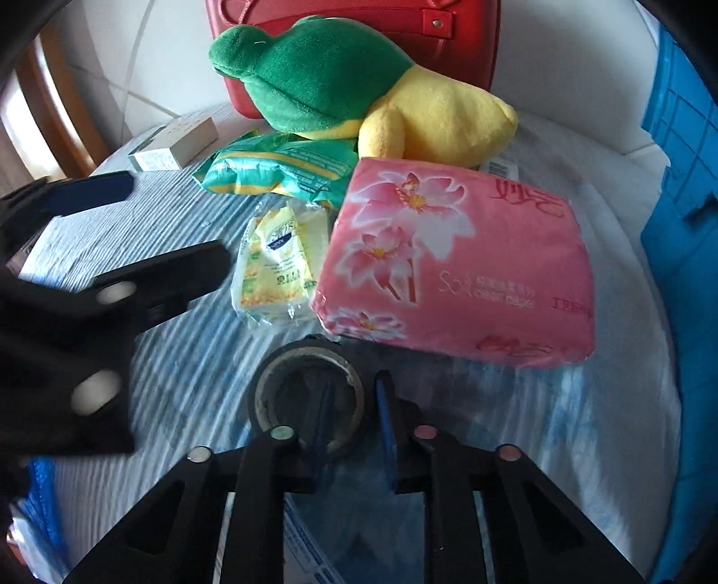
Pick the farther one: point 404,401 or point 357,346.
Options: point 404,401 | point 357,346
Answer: point 357,346
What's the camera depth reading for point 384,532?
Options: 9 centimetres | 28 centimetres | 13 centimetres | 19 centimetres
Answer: 9 centimetres
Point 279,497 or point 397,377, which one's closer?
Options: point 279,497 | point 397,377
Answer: point 279,497
